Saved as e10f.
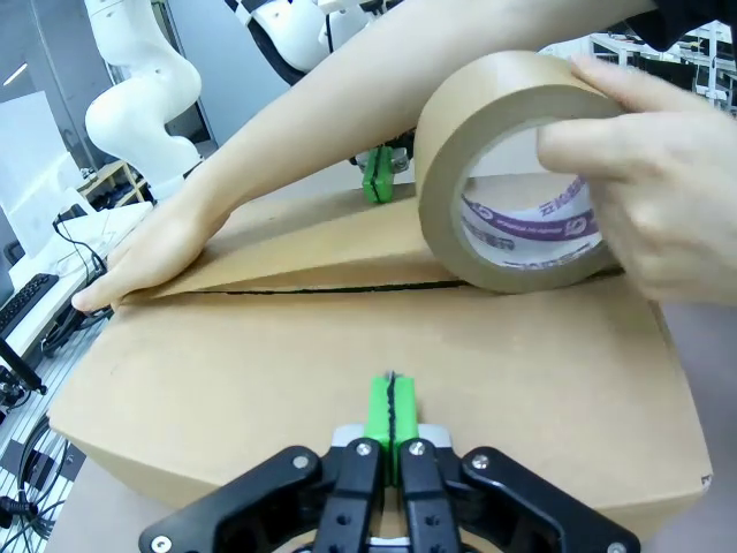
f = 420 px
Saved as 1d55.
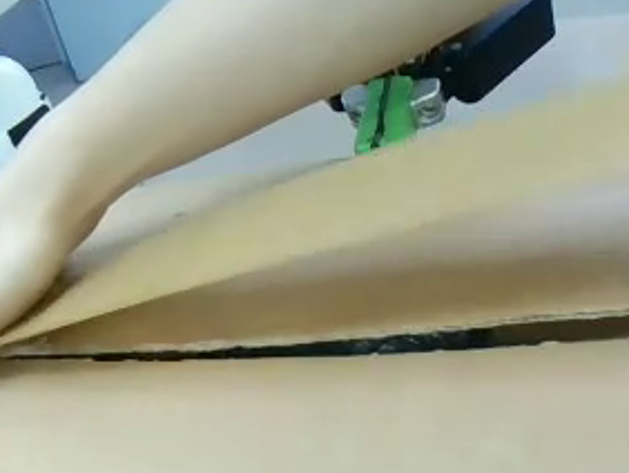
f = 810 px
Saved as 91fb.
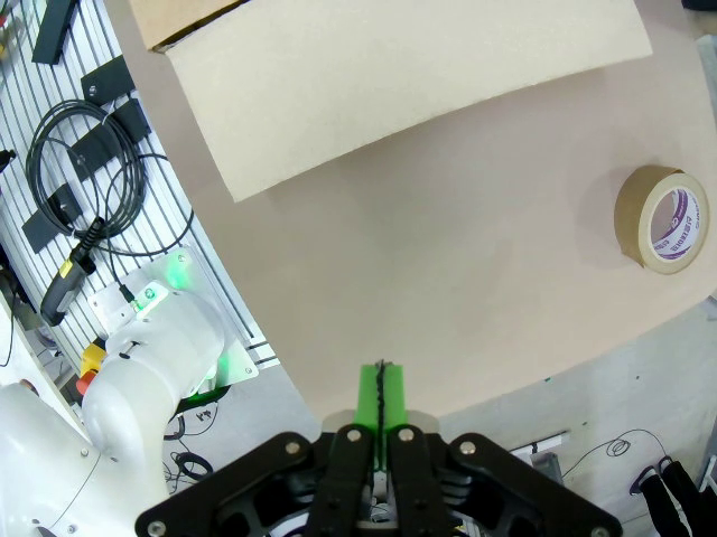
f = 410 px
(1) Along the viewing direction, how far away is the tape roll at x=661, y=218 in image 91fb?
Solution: 36.2cm
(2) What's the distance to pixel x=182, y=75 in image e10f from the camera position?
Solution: 61.7cm
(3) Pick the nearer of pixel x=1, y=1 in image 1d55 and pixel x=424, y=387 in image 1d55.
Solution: Pixel x=424, y=387 in image 1d55
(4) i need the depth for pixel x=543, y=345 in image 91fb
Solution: 43.0cm
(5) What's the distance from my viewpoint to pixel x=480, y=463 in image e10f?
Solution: 9.7cm
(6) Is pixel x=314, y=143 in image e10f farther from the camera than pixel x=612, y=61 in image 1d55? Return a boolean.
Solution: False
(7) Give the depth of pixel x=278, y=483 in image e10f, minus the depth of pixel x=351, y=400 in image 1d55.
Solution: -10.5cm
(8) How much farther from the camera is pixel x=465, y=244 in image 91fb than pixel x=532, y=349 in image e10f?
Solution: 21.6cm
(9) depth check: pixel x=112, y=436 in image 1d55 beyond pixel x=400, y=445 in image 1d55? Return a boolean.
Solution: True
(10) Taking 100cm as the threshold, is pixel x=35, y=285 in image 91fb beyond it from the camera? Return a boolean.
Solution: False
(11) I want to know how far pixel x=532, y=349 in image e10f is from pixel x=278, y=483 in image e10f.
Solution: 12.5cm
